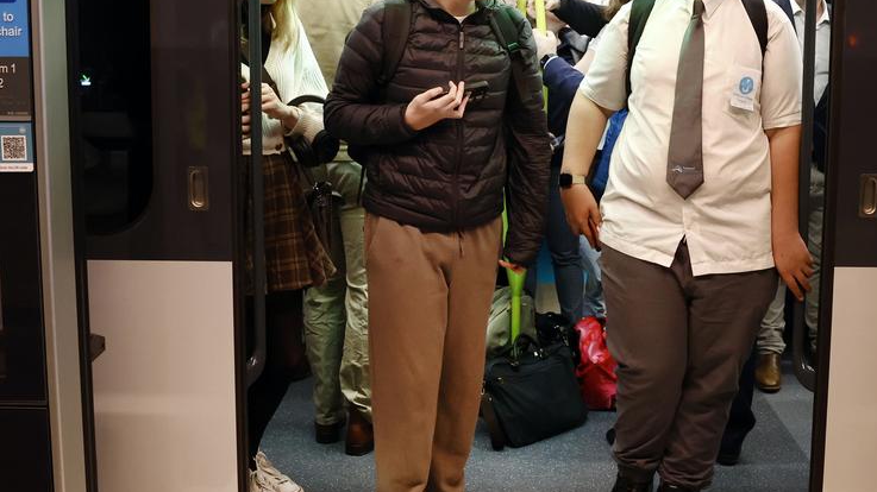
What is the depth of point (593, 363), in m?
4.254
